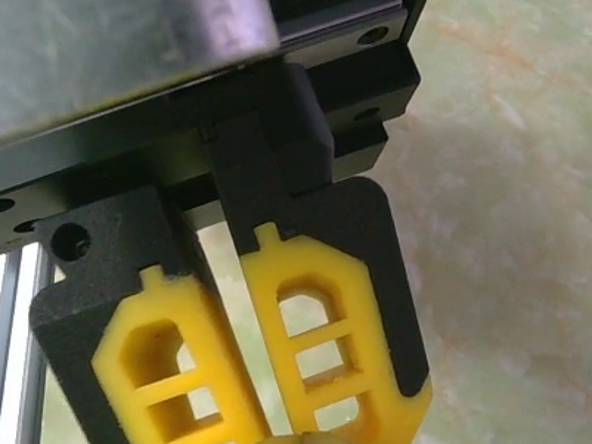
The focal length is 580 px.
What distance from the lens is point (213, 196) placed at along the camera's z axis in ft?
0.43

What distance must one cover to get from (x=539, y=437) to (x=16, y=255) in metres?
0.29

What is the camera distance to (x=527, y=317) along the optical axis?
28.0 centimetres

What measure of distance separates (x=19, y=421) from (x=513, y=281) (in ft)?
0.83

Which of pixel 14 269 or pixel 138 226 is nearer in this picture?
pixel 138 226

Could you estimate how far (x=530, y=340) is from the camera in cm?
27.4

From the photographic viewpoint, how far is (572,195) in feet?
1.02

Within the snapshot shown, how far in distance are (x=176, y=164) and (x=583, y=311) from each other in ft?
0.81

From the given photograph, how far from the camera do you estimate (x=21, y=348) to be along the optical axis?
0.963 feet

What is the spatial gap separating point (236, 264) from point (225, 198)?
218 millimetres

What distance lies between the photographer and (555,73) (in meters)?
0.36

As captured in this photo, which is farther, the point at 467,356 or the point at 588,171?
the point at 588,171

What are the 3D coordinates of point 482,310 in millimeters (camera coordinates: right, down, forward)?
(92, 44, 284)

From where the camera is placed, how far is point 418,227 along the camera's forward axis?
0.31 m

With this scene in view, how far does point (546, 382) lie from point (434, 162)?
132 mm

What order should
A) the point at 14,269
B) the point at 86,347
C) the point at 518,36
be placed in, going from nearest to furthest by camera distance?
the point at 86,347
the point at 14,269
the point at 518,36

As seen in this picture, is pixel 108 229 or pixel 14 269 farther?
pixel 14 269

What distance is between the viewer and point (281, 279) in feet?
0.31

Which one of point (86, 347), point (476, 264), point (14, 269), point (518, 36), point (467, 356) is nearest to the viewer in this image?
point (86, 347)

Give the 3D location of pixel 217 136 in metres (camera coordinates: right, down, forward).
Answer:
(-0.012, -0.013, 0.091)

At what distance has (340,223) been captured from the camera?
0.09m

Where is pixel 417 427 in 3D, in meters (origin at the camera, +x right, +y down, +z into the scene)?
(0.022, 0.037, 0.101)
